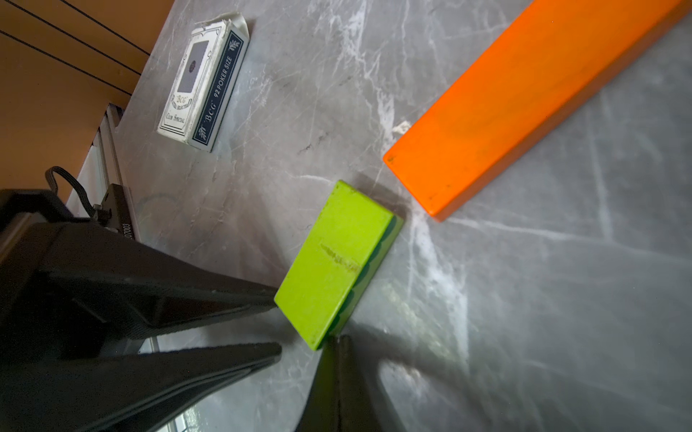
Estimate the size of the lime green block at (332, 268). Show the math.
Real size ~ 5.6 cm
Edge pixels: (297, 330), (371, 200)
Size in pixels = sqrt((371 - 297)**2 + (330 - 200)**2) = 150 px
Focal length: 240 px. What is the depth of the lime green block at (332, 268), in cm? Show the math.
Depth = focal length * real size / size in pixels = 240 * 5.6 / 150 = 9.0 cm
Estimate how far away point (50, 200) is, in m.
0.09
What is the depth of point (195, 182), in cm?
19.6
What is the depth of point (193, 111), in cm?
17.9
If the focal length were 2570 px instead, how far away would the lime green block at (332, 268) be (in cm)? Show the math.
Depth = focal length * real size / size in pixels = 2570 * 5.6 / 150 = 95.9 cm
